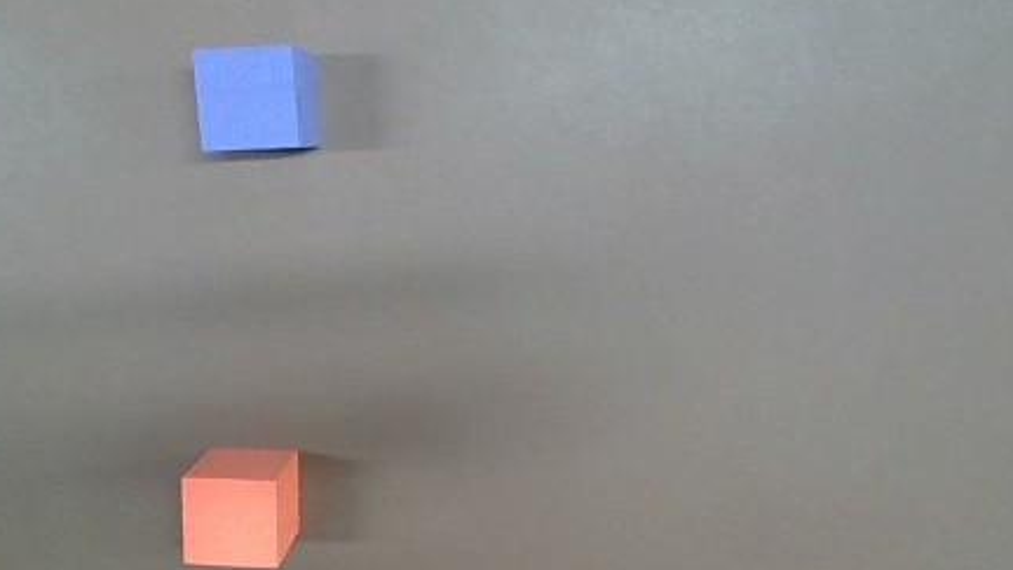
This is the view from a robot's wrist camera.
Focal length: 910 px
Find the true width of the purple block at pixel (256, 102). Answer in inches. 2.9 in
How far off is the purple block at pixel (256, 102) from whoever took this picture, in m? 0.536 m
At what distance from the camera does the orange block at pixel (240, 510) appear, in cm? 58.4 cm
